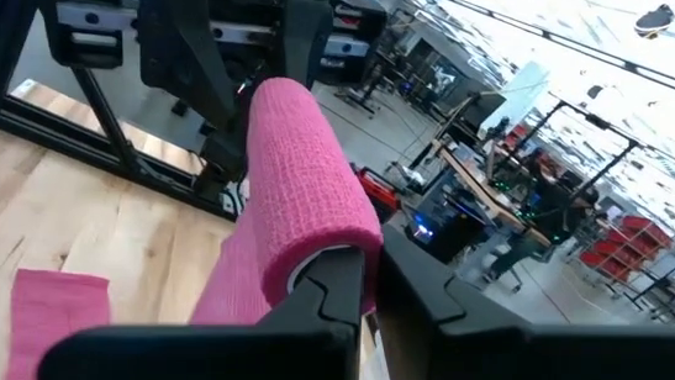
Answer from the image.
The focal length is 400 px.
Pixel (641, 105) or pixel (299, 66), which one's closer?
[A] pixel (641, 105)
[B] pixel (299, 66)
B
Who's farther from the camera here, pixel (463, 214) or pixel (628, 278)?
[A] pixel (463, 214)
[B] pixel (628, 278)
B
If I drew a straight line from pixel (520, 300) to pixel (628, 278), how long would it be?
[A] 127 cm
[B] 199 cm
A
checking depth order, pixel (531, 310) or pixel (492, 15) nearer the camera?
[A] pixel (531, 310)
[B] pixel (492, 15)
A
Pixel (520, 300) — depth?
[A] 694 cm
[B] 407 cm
B
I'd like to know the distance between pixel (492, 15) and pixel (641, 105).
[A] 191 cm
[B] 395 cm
A
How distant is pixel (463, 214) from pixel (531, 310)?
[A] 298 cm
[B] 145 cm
B
